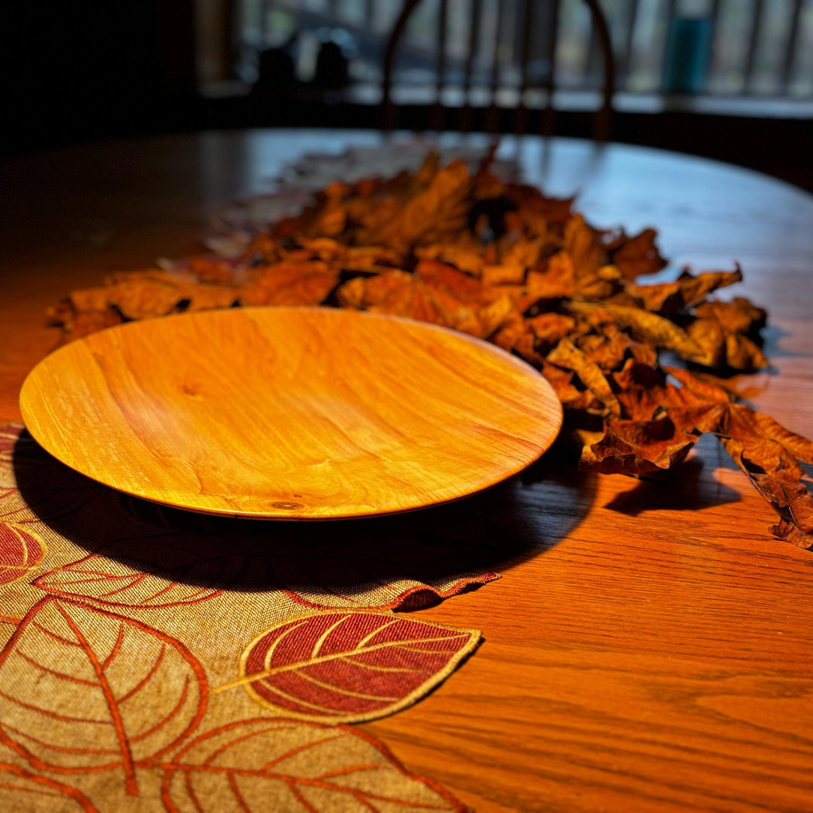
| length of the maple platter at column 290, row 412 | 30.0 cm |
